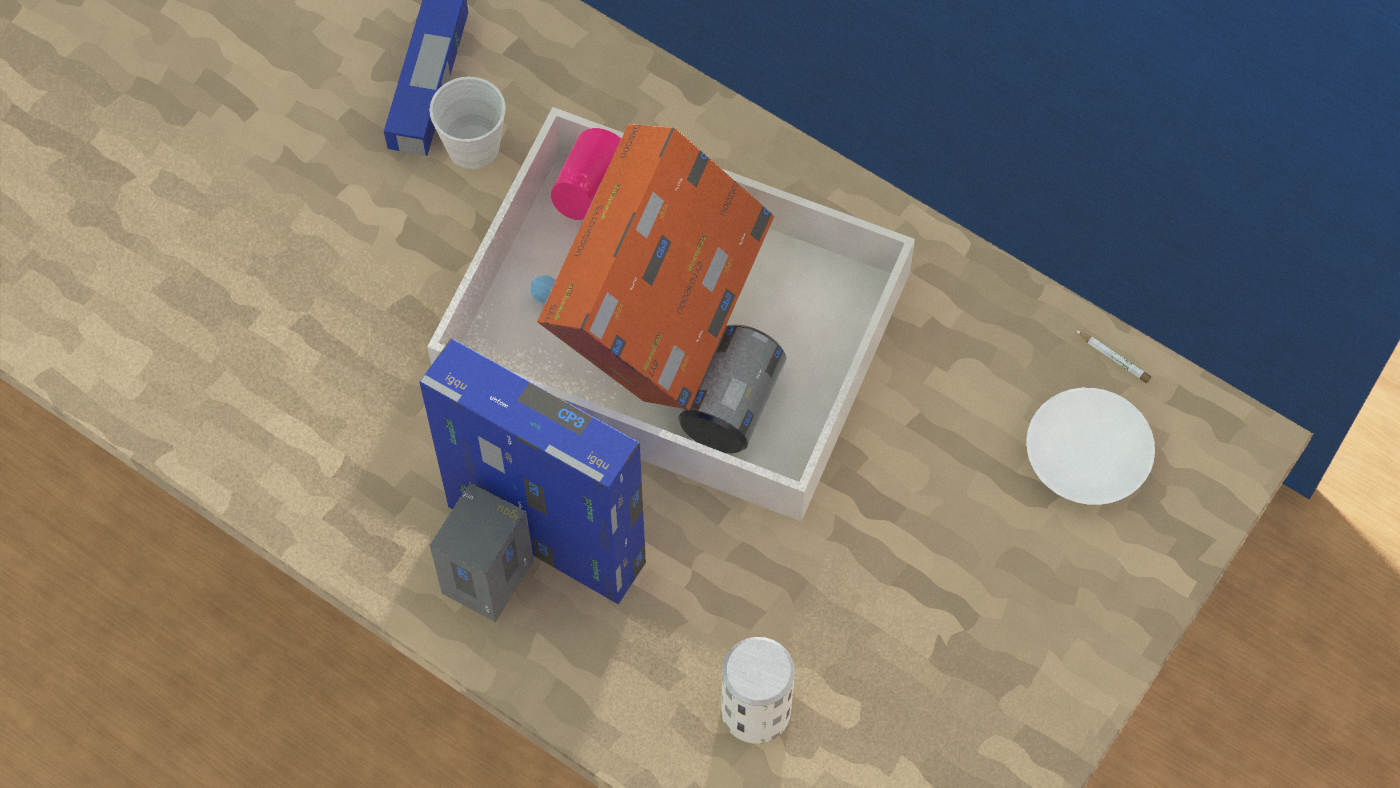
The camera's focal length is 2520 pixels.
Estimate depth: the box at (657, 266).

about 2.41m

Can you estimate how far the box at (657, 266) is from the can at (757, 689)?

about 0.42m

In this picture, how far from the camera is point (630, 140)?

about 2.43m

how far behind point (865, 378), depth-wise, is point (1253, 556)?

about 0.80m

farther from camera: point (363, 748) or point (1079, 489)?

point (363, 748)

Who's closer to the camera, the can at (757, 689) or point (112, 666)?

the can at (757, 689)

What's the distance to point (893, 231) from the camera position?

about 2.54m

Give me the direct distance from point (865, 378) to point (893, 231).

about 0.15m

